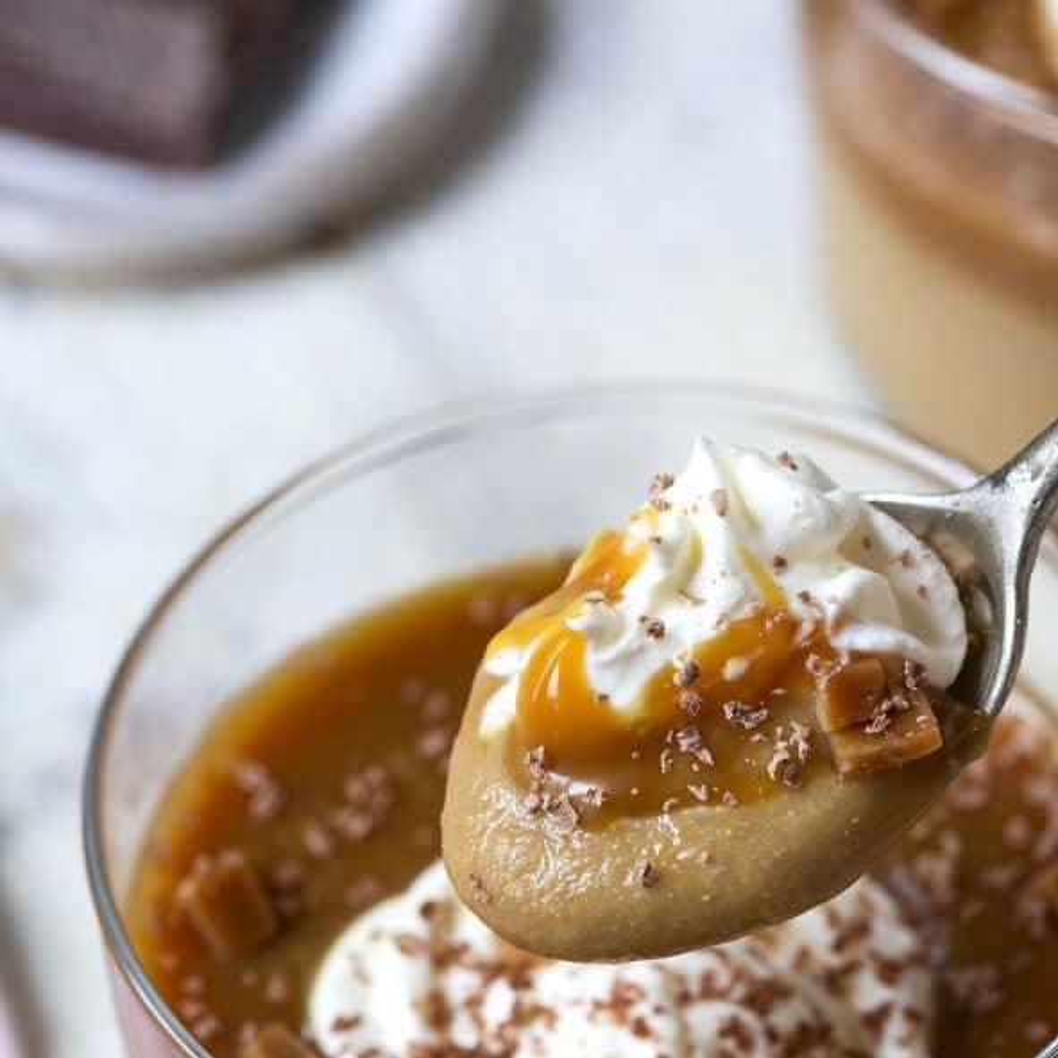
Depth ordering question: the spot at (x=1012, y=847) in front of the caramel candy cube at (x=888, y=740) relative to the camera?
no

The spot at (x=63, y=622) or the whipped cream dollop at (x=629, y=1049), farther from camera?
the spot at (x=63, y=622)

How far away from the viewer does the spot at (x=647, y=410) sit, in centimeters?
31.3 centimeters

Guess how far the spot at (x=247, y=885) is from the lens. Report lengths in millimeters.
292 millimeters

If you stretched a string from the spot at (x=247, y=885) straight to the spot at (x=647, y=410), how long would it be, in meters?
0.057 meters

